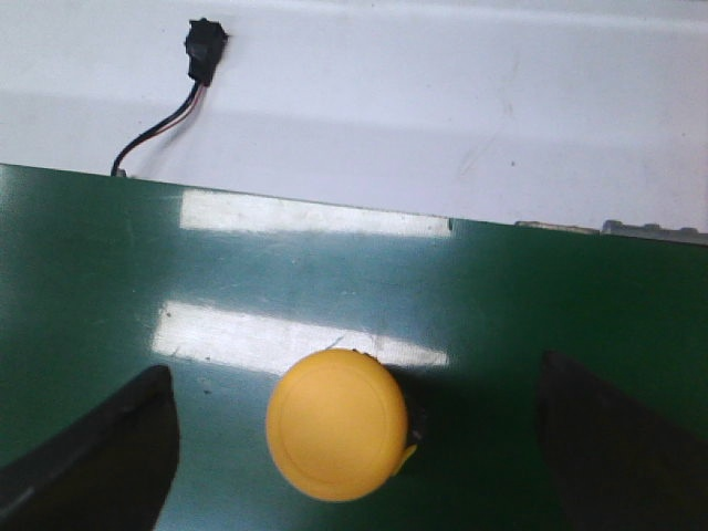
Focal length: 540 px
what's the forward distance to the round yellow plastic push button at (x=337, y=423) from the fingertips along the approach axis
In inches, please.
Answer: 0.6
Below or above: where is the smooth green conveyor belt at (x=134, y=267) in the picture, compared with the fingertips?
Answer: above
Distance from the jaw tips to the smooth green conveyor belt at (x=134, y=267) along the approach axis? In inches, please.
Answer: 5.0
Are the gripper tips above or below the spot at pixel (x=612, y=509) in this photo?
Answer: above
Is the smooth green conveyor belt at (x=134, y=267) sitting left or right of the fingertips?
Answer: left
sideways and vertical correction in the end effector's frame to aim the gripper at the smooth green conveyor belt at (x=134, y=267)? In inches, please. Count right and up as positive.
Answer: [-3.9, -0.8]
